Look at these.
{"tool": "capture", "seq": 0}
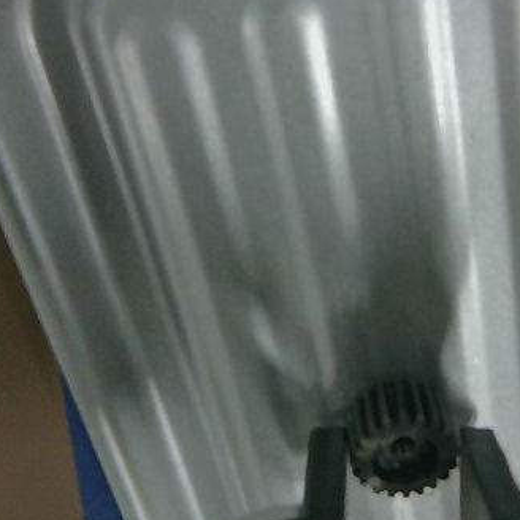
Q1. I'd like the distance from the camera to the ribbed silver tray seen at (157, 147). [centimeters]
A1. Around 12.6 cm

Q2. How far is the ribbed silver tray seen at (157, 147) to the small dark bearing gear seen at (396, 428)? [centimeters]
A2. Around 6.8 cm

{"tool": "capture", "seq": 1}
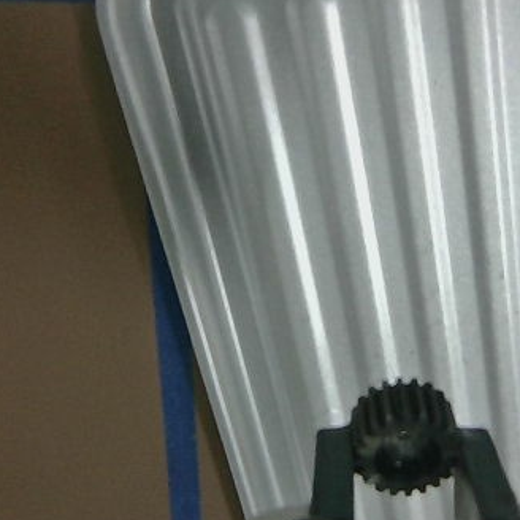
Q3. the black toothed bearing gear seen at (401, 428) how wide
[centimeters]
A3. Around 2.1 cm

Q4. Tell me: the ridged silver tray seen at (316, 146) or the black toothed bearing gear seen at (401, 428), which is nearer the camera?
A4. The black toothed bearing gear

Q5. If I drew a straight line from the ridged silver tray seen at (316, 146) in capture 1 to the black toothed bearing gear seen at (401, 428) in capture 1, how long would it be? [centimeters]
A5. Around 8.2 cm

